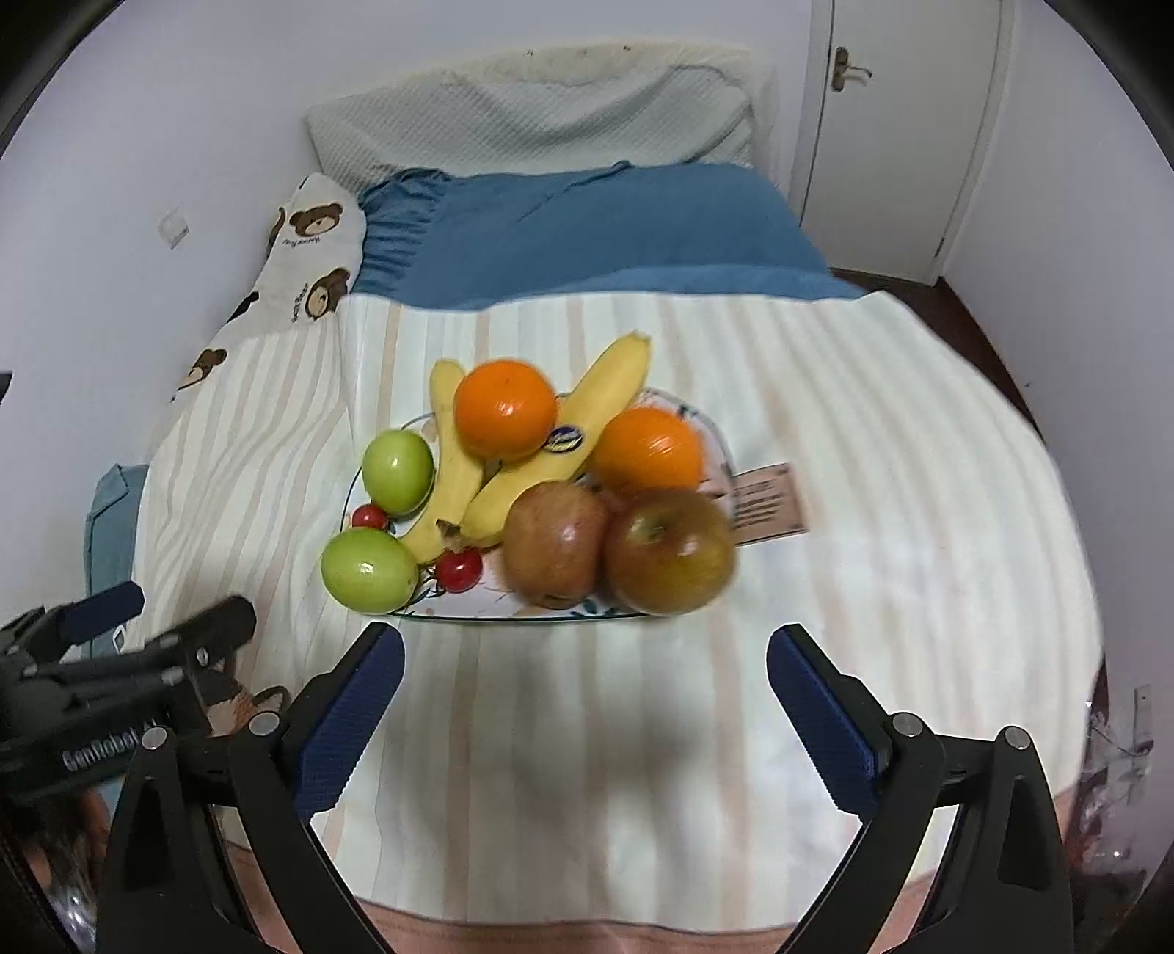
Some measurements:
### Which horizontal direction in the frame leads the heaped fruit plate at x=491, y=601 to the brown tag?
right

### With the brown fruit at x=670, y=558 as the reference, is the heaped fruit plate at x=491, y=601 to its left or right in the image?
left

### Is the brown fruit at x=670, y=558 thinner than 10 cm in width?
Yes

